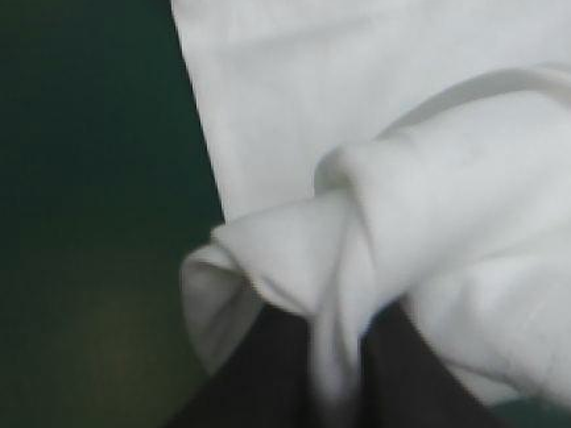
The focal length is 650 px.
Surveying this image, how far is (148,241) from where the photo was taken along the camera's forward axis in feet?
0.799

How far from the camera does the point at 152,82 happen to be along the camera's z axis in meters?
0.241

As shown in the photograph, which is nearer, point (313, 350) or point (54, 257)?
point (313, 350)

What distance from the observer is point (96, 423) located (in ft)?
0.817

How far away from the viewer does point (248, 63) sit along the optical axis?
23.6 centimetres

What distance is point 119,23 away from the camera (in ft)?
0.794

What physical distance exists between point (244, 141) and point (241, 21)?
44 mm

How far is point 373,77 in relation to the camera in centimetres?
22.9

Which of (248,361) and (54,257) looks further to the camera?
(54,257)

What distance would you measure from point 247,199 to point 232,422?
163 mm

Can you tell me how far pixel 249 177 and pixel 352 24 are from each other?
0.067 m

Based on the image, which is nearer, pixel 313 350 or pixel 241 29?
pixel 313 350

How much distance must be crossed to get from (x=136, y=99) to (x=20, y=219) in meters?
0.061

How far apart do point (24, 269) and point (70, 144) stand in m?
0.049

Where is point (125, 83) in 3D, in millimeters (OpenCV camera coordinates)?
(-59, -48, 243)

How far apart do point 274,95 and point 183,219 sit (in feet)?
0.183

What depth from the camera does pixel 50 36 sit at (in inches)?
9.68

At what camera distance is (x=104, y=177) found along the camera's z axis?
9.65 inches

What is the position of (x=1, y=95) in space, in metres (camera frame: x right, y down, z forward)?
(-0.105, -0.045, 0.250)

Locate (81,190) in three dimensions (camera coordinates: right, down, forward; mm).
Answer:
(-75, -9, 247)

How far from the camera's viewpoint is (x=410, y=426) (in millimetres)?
73
